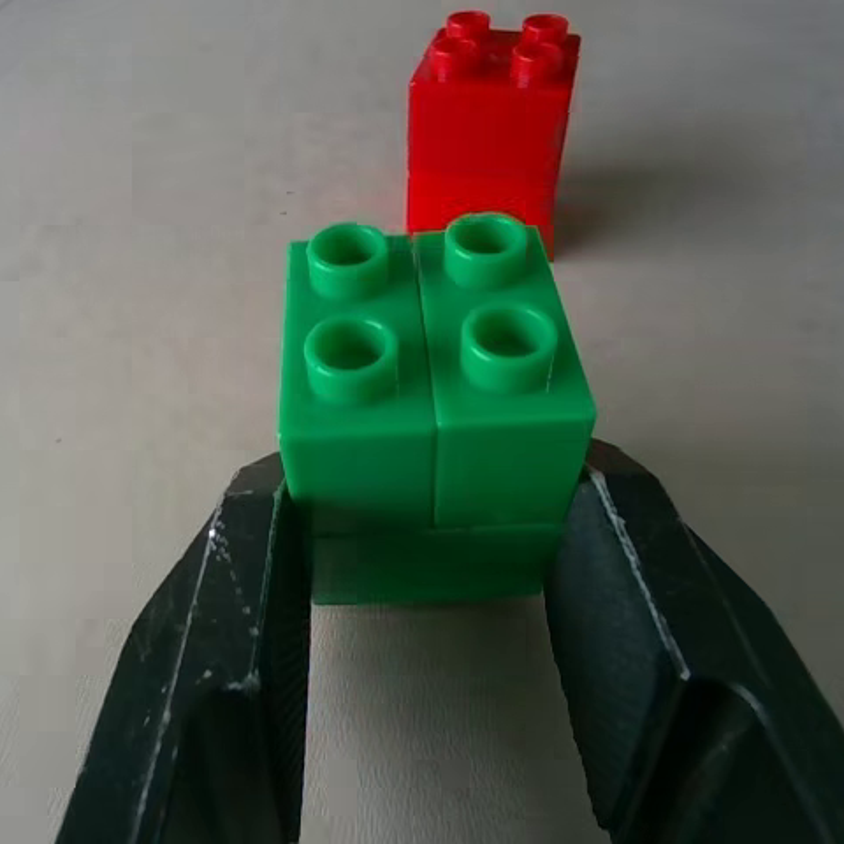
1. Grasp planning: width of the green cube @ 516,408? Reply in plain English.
I'd put it at 16 millimeters.
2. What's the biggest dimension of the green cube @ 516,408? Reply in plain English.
Best guess, 39 millimeters.
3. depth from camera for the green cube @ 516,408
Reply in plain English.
I'd estimate 70 millimeters.
